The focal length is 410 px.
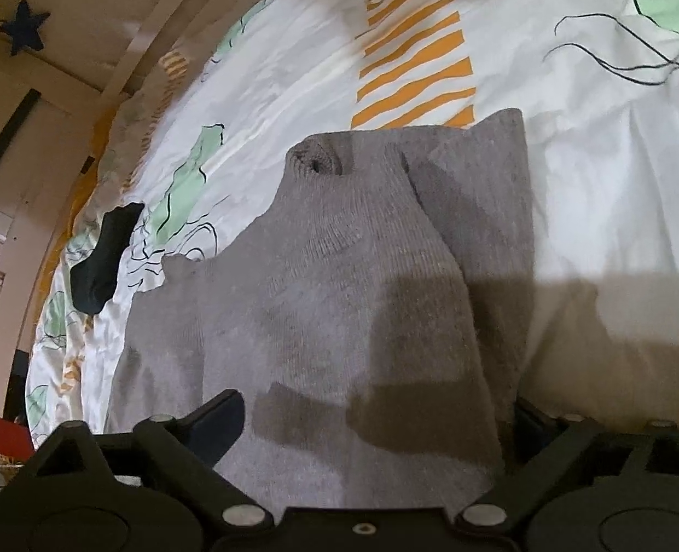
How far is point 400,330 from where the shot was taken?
0.124 m

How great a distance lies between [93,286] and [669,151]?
847 mm

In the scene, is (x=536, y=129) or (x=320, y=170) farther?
(x=320, y=170)

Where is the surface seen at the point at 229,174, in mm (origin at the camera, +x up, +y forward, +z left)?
(111, 429, 121)

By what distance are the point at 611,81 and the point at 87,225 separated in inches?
47.36

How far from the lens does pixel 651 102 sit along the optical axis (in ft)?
0.358

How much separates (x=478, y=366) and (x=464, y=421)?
0.017 meters

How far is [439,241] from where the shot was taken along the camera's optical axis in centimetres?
13.6

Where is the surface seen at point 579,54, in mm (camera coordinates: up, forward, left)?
(107, 147, -110)

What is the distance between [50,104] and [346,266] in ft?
5.498

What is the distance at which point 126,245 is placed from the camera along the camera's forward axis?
0.739 m

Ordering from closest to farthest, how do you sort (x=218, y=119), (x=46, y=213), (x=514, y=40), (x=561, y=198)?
(x=561, y=198) < (x=514, y=40) < (x=218, y=119) < (x=46, y=213)

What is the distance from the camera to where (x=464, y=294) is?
122mm

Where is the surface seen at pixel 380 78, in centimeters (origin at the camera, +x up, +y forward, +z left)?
(14.8, 28.0, -2.8)

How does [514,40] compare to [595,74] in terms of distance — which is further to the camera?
[514,40]

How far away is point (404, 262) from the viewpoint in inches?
5.27

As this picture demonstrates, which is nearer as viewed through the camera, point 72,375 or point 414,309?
point 414,309

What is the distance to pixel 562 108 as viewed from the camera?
0.147 metres

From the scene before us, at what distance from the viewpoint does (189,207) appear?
1.638ft

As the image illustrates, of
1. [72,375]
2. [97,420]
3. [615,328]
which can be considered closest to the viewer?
[615,328]

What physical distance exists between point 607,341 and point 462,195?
3.04 inches

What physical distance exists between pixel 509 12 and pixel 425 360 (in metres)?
0.221

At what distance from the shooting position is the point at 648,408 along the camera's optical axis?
0.276 feet
